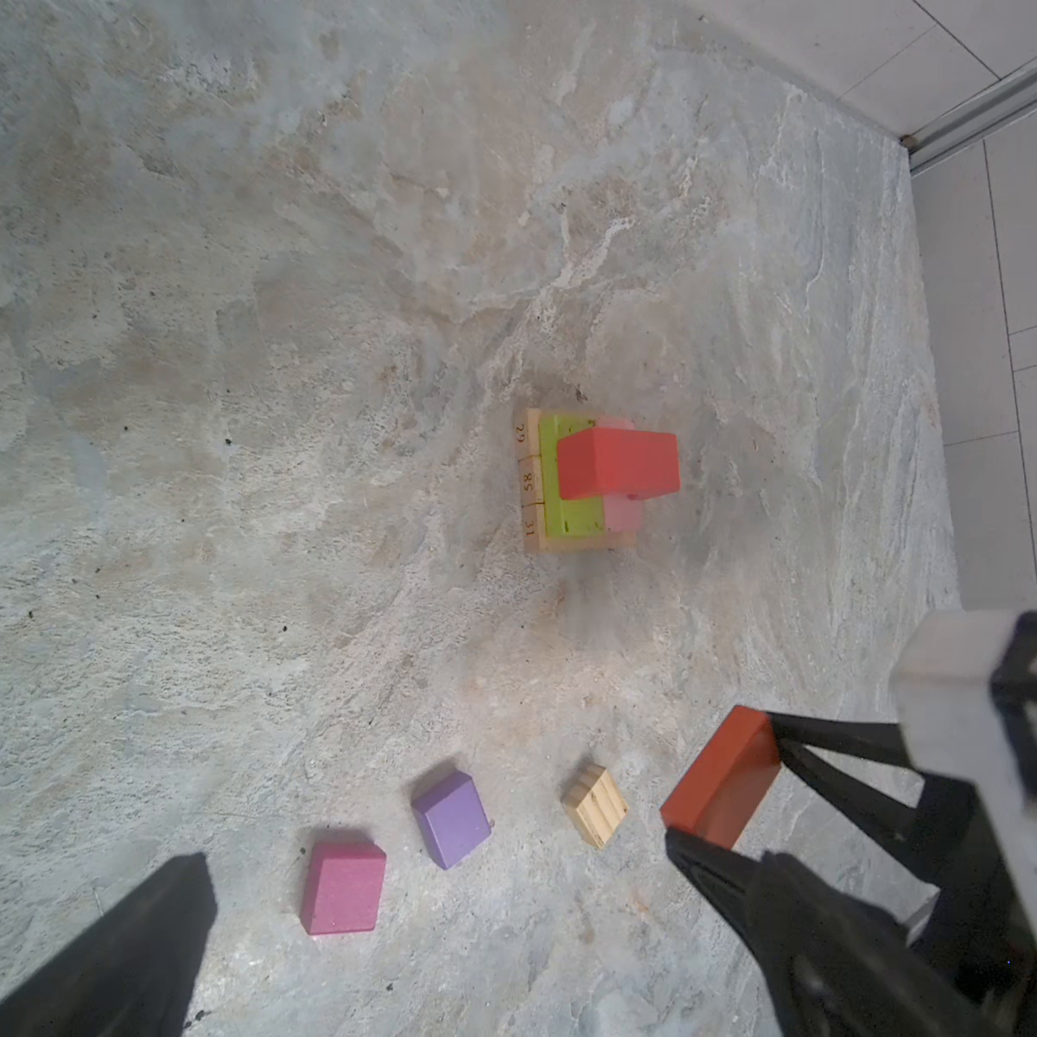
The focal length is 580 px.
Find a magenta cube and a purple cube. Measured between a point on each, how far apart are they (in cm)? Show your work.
Magenta cube: at (346, 866), depth ~ 25.0 cm
Purple cube: at (450, 811), depth ~ 27.9 cm
Offset in the image plane ~ 4.4 cm
Depth offset = 27.9 - 25.0 = 2.9 cm
Straight-line distance = sqrt(offset in the image plane**2 + depth offset**2) = sqrt(4.4**2 + 2.9**2) = 5.3 cm
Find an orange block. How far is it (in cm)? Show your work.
Location: (709, 808)
Edge pixels: (692, 834), (767, 716)
Span in the image = sqrt((767 - 692)**2 + (834 - 716)**2) = 140 px
Actual span ~ 5.7 cm
Depth = focal length * actual span / span in the image = 580 * 5.7 / 140 = 23.6 cm
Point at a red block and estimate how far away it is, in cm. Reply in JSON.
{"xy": [623, 462], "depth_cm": 29.0}
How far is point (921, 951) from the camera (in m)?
0.176
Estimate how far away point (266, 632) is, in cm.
25.3
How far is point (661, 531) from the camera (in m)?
0.387
